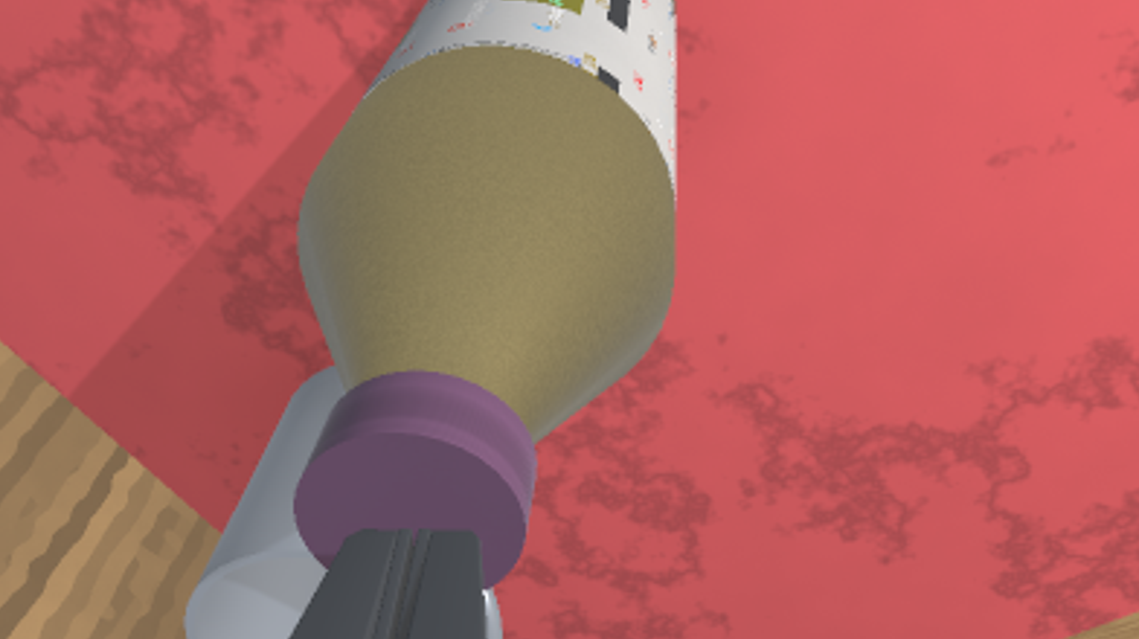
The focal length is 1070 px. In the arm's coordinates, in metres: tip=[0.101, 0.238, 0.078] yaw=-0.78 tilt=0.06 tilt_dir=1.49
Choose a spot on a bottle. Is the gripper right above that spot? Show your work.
Bottle: at (492, 228)
Where the gripper would land: (431, 489)
Gap right in the image: about 0.003 m
Gap up in the image: about 0.016 m
Image right, in the arm's axes = (cos(yaw), sin(yaw)) = (cos(-0.78), sin(-0.78)) = (0.711, -0.703)
Image up, in the arm's axes = (-sin(yaw), cos(yaw)) = (0.703, 0.711)
Move = gap right * image right + gap up * image up = 0.003 * (0.711, -0.703) + 0.016 * (0.703, 0.711) = (0.013, 0.009) m
New position = tip + move = (0.101, 0.238) + (0.013, 0.009) = (0.114, 0.247) m
Distance to move = sqrt(0.013^2 + 0.009^2) = 0.016 m
Lined up (within 0.02 m)? 0.016 < 0.02, so yes
